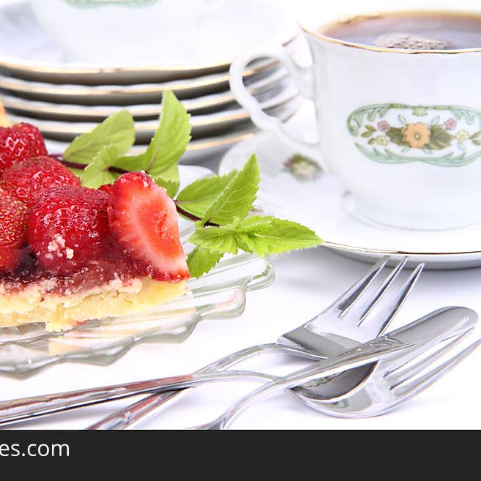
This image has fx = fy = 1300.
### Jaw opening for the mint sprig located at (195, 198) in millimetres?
approx. 52 millimeters

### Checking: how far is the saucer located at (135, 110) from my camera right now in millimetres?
approx. 500 millimeters

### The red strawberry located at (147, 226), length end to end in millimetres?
approx. 35 millimeters

